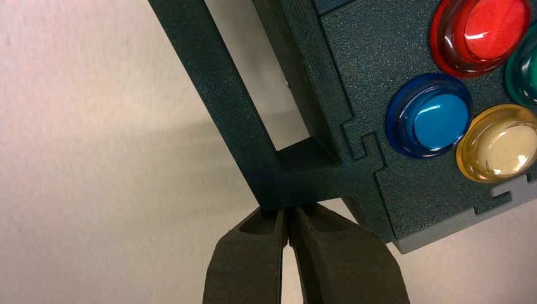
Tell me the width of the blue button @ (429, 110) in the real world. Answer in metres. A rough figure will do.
Roughly 0.03 meters.
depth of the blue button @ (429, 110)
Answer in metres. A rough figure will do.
Approximately 0.10 meters.
